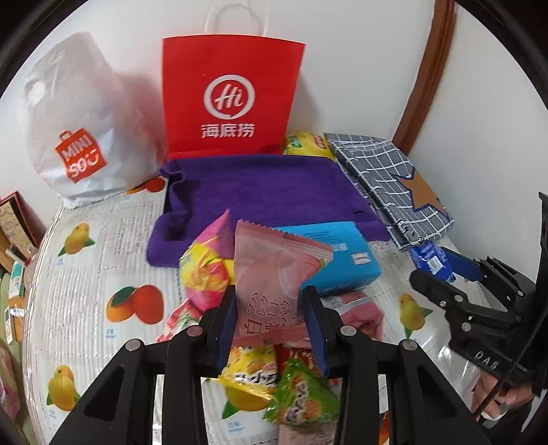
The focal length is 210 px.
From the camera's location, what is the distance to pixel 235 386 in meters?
0.162

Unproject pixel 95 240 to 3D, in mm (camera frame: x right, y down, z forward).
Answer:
(-276, 4, 248)

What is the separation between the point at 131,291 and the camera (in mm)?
216

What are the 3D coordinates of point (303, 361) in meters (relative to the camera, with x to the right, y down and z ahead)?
(0.031, 0.114, 0.169)

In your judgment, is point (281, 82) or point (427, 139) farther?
point (427, 139)

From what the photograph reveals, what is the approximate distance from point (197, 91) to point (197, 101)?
0.063 feet

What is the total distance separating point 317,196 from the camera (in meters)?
0.381

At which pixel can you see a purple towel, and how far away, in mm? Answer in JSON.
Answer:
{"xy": [267, 188], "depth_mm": 375}

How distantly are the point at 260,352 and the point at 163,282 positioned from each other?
0.498ft

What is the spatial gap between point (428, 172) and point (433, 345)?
559 mm

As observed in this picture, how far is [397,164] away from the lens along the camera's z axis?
1.533ft

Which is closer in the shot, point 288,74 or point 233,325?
point 233,325

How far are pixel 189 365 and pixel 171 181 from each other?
31.5cm

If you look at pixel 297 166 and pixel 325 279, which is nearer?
pixel 325 279

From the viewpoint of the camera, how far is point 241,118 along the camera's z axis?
32.8 centimetres

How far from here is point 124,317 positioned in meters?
0.193

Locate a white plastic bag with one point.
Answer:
(83,123)

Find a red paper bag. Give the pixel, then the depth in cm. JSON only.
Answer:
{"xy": [229, 96], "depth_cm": 28.8}

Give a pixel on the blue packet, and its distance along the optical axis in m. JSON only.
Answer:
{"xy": [427, 258], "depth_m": 0.140}

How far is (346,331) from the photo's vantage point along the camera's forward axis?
0.072 metres

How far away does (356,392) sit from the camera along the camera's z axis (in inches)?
1.72

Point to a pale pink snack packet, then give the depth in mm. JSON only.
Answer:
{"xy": [274, 274], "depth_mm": 105}

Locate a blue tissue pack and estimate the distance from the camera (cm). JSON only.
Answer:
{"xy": [342, 260], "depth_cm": 22.2}
